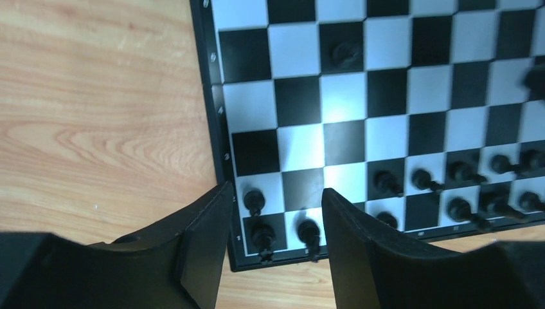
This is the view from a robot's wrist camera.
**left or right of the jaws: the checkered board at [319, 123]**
right

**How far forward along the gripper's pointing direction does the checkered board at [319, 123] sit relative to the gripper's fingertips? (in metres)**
0.060 m

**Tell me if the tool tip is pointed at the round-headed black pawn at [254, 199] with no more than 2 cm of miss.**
no

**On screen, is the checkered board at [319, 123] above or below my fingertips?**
above

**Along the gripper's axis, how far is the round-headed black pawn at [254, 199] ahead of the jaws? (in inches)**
0.8 in

